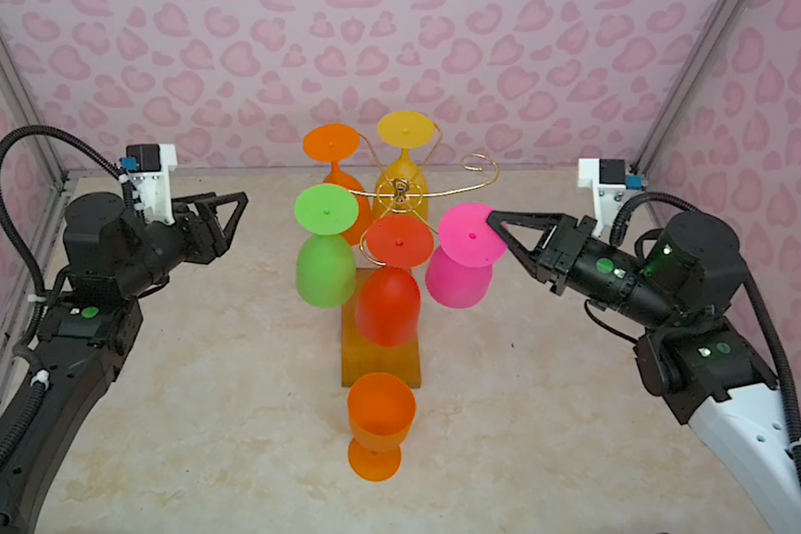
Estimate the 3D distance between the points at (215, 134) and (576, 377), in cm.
77.0
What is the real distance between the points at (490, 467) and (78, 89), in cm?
92.4
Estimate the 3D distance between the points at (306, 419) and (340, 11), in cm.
64.8
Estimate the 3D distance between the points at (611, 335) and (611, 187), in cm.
15.0
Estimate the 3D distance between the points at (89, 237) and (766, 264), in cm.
98.0
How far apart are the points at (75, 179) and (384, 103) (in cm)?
63.3
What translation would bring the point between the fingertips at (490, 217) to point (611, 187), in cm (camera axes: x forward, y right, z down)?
-3.9, 11.4, -3.0
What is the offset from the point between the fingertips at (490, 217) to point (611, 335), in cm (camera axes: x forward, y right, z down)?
-6.4, 10.1, 11.8
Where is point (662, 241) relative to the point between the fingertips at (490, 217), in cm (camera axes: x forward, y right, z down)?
-13.6, 11.3, 2.2
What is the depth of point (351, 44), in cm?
105.7
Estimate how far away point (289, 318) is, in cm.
101.5
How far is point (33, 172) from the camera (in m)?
1.197
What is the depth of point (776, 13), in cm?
91.4
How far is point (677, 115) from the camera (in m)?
1.135
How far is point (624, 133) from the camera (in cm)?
120.9
